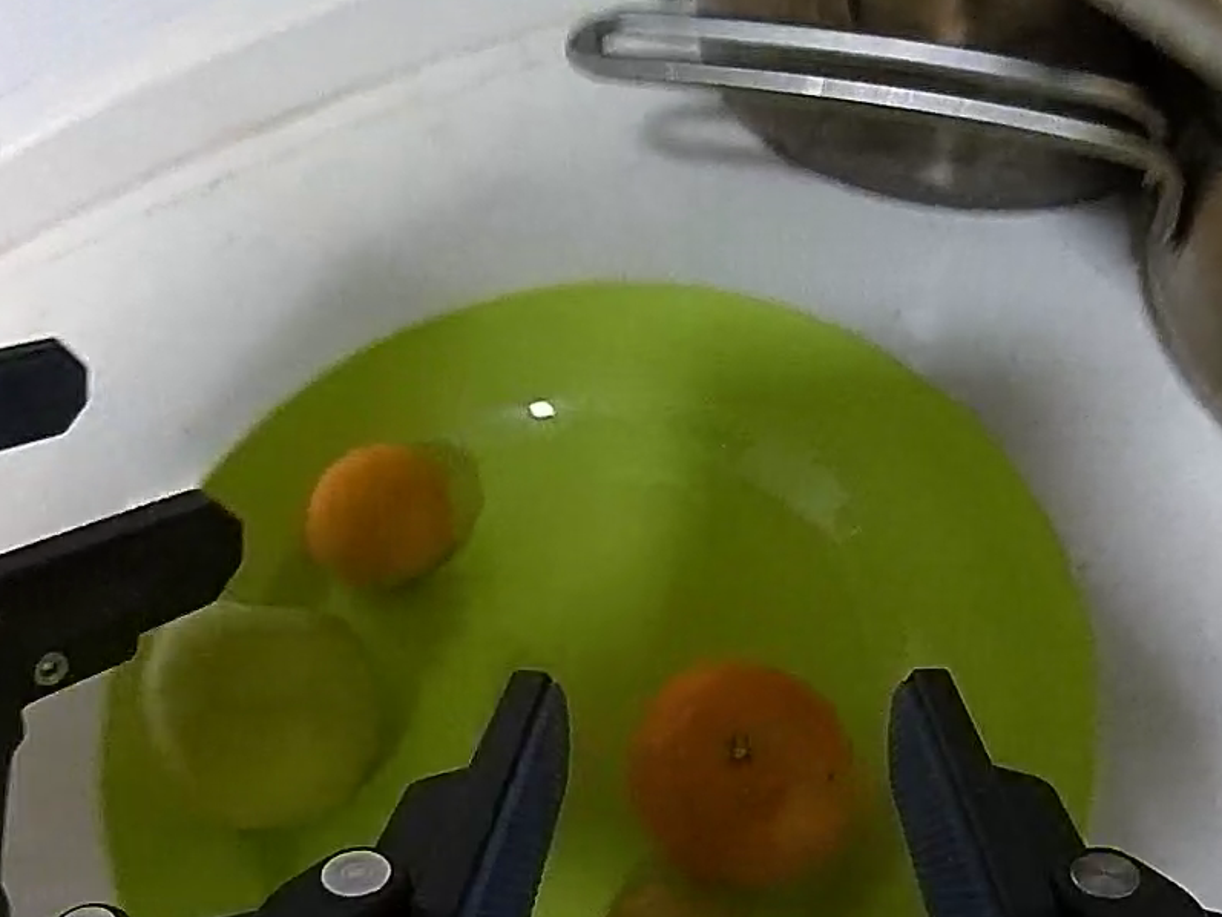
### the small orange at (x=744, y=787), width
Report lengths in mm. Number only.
40

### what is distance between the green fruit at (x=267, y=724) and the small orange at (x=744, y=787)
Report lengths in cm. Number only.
8.9

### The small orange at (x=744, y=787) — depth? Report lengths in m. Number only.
0.153

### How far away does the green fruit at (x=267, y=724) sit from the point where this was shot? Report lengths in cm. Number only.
15.6

